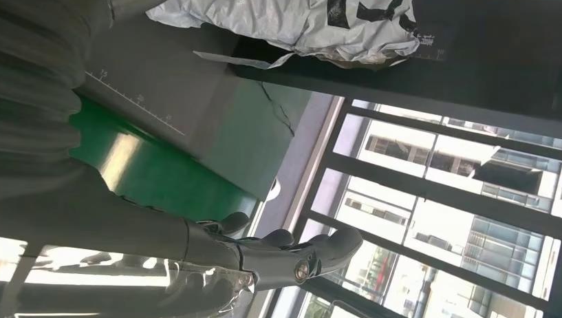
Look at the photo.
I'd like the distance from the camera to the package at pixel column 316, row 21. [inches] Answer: 12.2 in
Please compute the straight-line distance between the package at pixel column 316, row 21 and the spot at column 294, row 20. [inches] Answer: 0.9 in
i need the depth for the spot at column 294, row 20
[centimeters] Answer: 31.1 cm
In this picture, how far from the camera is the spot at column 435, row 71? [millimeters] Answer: 333 mm
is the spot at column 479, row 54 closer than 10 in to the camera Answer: no
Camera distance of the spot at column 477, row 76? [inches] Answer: 12.3 in
